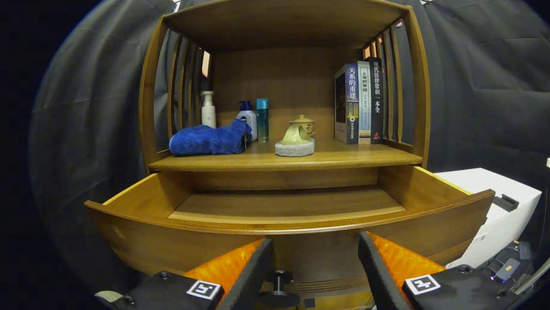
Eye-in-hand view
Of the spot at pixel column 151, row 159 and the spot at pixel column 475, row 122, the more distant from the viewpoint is the spot at pixel column 475, row 122.
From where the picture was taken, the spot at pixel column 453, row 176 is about 18.5 in away.
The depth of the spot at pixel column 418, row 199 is 10.6 in.
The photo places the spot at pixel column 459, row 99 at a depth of 28.3 in.
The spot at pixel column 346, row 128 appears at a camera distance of 18.4 in.
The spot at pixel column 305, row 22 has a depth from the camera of 15.0 in.
